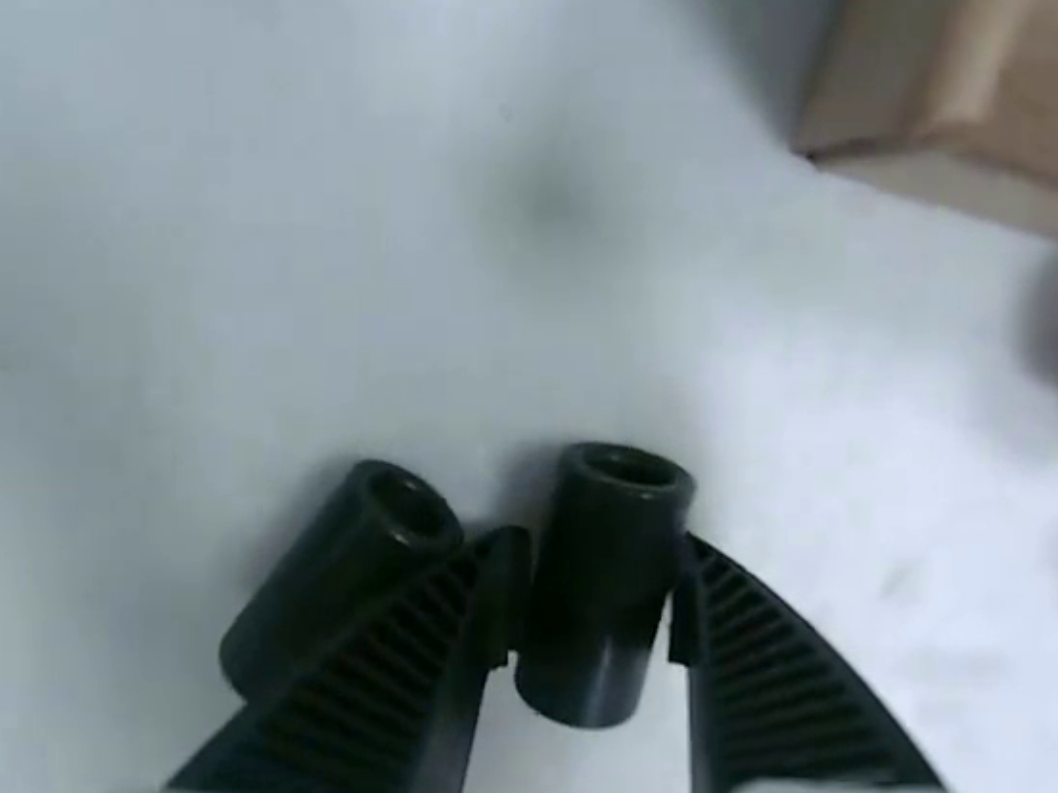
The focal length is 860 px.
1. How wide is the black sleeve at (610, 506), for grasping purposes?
Approx. 17 millimetres.
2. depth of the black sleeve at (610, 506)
Approx. 104 millimetres.
